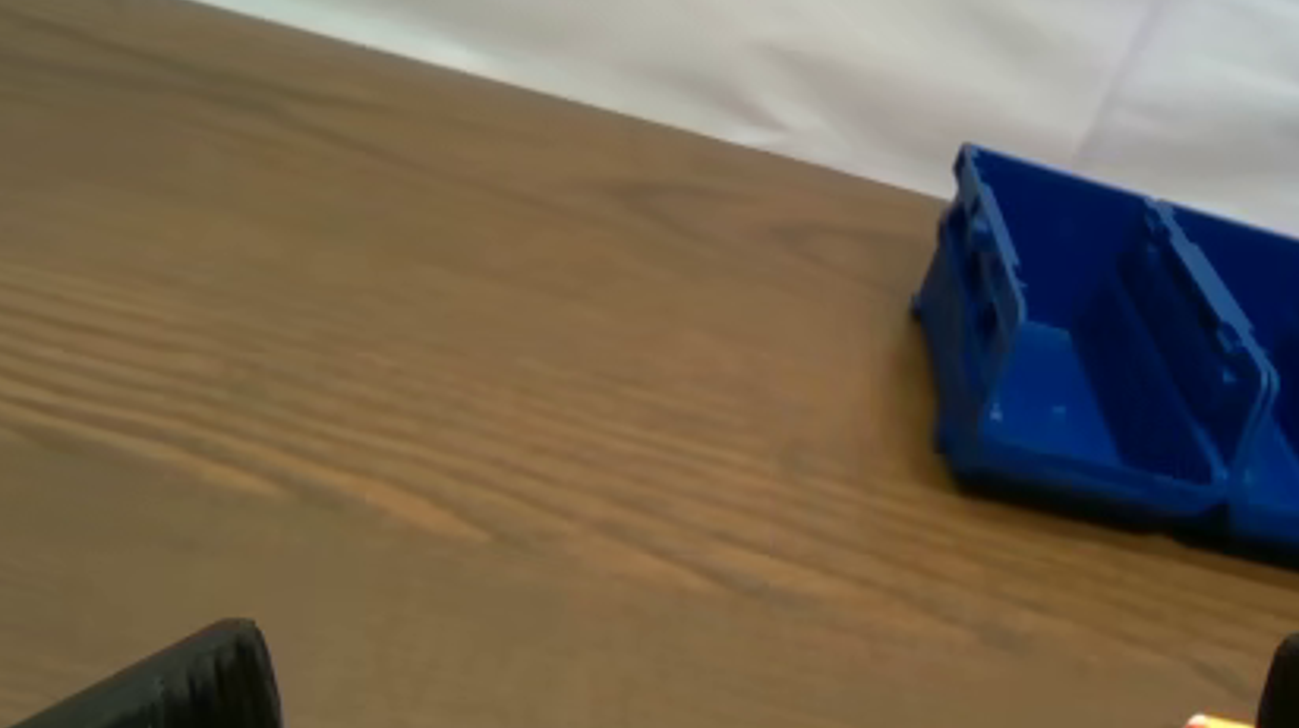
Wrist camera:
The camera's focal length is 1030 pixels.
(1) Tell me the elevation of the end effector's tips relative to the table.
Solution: 163 mm
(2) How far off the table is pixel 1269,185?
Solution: 67 mm
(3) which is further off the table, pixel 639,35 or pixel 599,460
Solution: pixel 639,35
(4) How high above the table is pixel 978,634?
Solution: 0 mm
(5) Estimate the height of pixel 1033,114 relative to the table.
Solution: 70 mm
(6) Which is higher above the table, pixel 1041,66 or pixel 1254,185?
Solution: pixel 1041,66
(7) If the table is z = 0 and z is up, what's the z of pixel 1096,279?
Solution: 39 mm
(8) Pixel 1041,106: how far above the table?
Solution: 75 mm
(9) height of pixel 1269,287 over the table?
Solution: 58 mm
